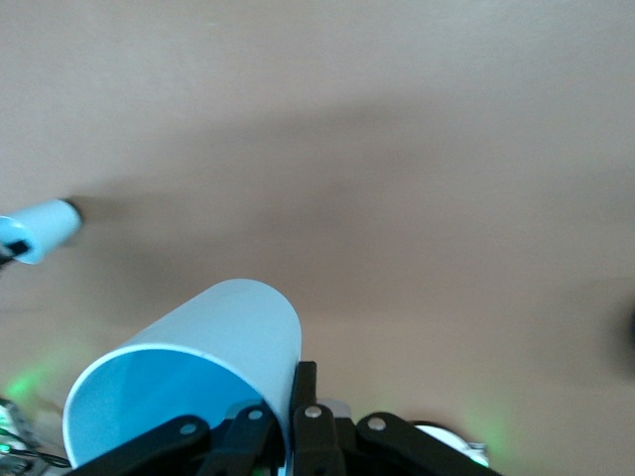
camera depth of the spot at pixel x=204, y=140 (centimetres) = 50.2
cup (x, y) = x=193, y=368
